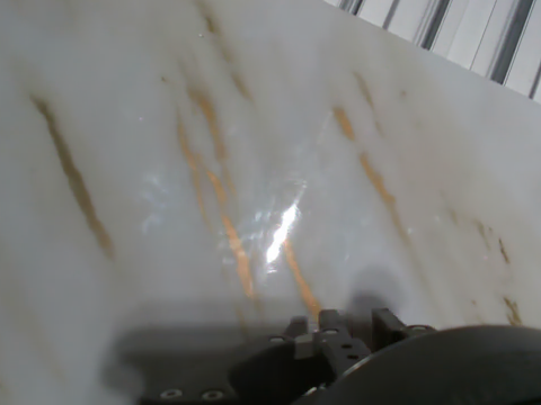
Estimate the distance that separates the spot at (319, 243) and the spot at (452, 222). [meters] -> Roughly 0.072 m.
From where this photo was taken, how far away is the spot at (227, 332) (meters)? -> 0.248 m, roughly.
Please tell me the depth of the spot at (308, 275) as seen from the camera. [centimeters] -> The spot at (308, 275) sits about 25.6 cm away.
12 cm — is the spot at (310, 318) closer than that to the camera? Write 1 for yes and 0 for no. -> 0
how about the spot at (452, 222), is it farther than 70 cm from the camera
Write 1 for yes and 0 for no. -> 0
